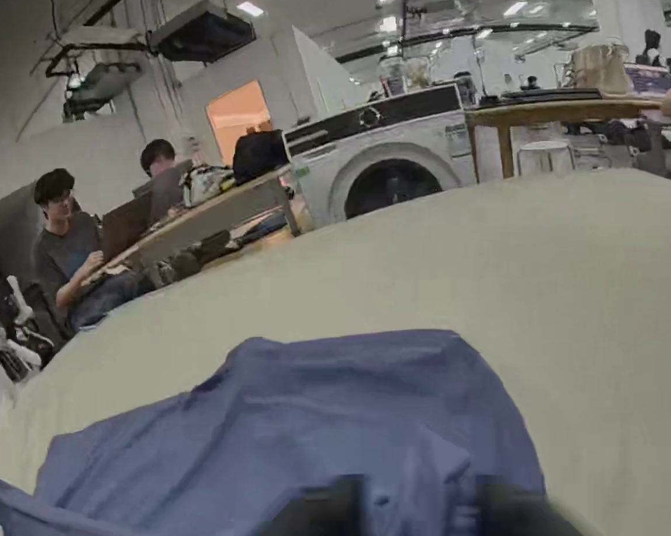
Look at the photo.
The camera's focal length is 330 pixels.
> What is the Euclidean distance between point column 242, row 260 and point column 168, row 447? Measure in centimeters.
64.8 centimetres.
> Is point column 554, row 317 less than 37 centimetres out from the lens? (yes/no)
Yes.
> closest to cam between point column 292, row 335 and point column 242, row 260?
Point column 292, row 335.
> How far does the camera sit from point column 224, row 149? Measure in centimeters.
592.3 centimetres.
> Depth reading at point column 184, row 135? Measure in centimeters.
554.8 centimetres.
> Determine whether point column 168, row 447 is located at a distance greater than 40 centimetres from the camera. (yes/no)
No.
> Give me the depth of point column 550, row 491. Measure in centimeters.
11.9 centimetres.
